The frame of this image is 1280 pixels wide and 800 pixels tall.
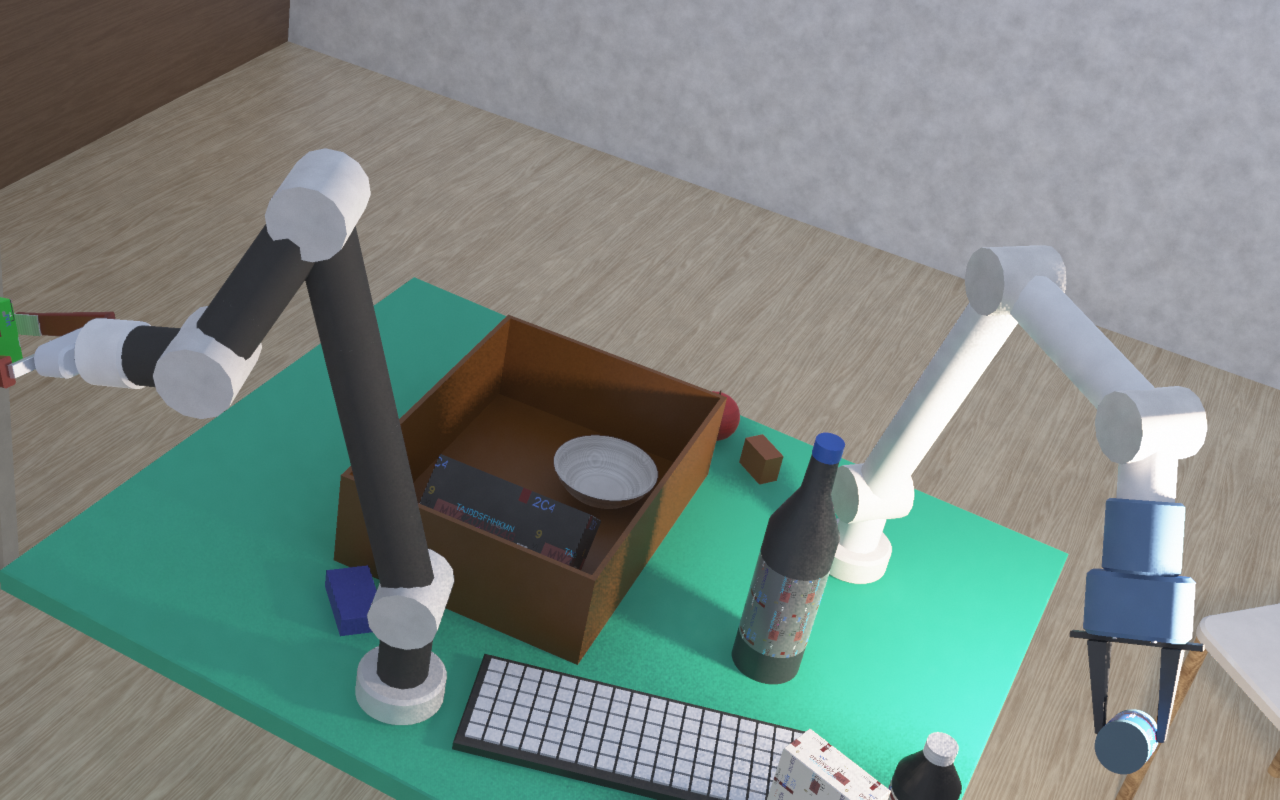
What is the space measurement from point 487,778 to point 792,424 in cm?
234.5

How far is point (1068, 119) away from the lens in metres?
4.247

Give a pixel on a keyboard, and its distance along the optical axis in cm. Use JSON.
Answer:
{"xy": [617, 735], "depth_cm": 161.0}

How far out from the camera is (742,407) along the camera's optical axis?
3848 millimetres

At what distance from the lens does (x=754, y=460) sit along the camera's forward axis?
2.026 metres

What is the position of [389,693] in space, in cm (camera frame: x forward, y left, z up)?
(157.8, 24.7, -28.9)

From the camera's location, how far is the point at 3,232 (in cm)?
391.5

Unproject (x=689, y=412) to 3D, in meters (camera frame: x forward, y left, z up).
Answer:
(1.982, -0.061, -0.015)

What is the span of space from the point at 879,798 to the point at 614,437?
75.9 centimetres

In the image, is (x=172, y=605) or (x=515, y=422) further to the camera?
(x=515, y=422)

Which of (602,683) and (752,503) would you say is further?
(752,503)

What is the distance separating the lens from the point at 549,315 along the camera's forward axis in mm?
4037

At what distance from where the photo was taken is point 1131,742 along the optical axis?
1404mm

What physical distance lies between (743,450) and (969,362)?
0.460 m

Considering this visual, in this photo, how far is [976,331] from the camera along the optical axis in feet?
5.301

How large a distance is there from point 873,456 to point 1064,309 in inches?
13.74

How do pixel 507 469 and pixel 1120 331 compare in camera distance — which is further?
pixel 1120 331

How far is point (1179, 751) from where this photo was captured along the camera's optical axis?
312.8 centimetres
